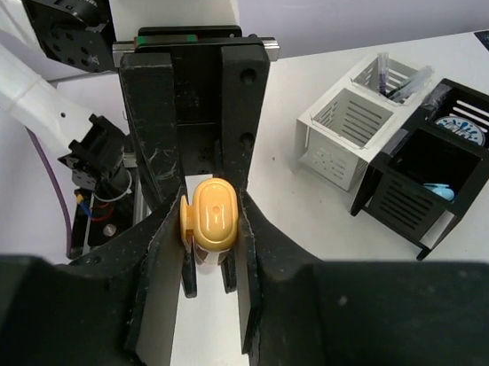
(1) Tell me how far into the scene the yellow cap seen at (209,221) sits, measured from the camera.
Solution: I'd say 11.0 centimetres.
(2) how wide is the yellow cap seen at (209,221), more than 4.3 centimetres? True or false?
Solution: false
